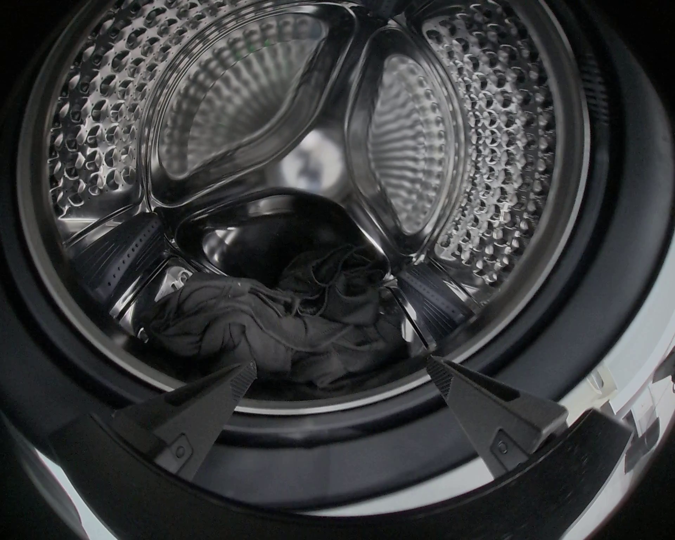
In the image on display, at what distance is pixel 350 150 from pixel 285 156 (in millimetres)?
79

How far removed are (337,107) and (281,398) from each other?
30.0 centimetres

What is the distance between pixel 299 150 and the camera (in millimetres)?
187

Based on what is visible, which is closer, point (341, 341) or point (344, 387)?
point (344, 387)

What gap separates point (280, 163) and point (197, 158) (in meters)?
0.116

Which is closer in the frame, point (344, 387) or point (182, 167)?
point (344, 387)

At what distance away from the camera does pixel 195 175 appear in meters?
0.190

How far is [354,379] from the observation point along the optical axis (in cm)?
15.7

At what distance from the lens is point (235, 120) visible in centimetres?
16.2

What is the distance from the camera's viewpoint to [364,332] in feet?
0.652

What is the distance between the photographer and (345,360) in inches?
6.66

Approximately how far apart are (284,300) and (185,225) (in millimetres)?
205

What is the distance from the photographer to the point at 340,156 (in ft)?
0.668

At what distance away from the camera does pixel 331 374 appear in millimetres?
156

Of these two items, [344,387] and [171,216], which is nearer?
[344,387]

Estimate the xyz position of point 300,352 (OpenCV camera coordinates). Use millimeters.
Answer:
(-35, 81, 167)

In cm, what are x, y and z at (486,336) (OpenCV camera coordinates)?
(12.1, 5.4, 11.6)

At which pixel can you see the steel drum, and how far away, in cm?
[233,119], 16.1 cm
